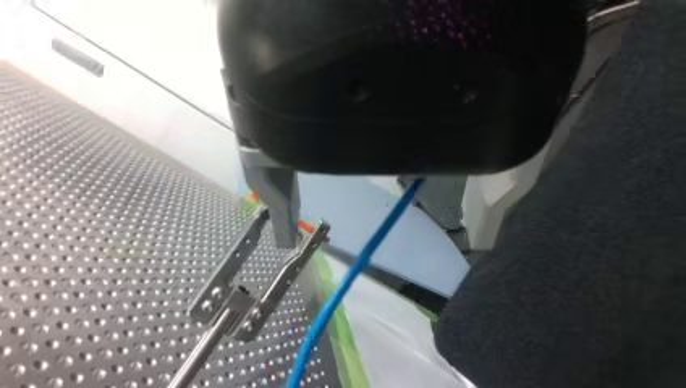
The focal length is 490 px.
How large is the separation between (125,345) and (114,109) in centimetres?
98.4

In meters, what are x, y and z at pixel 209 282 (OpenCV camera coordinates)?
(-0.058, 0.030, 0.205)

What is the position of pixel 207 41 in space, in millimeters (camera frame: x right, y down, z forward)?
(-341, -408, 1196)

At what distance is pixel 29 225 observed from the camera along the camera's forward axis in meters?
0.385

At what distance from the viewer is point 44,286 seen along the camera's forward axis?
0.332 m

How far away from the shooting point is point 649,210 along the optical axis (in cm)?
73.2

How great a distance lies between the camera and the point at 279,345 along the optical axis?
46.4 cm

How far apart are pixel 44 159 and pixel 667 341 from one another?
0.824 meters

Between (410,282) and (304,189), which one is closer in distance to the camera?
(410,282)

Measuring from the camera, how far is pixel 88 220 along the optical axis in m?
0.451

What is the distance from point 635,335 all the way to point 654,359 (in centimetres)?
4.0

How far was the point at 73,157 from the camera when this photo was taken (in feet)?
1.821

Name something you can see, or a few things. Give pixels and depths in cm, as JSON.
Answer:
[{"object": "clip-topped post", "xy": [199, 350], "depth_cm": 21.4}, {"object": "clip", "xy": [224, 272], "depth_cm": 20.4}]

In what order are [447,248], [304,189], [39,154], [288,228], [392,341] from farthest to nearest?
[447,248], [304,189], [392,341], [39,154], [288,228]

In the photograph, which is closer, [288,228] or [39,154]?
[288,228]

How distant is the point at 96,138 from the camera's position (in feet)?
2.163

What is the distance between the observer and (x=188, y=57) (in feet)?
3.905

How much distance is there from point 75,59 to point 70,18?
87 millimetres
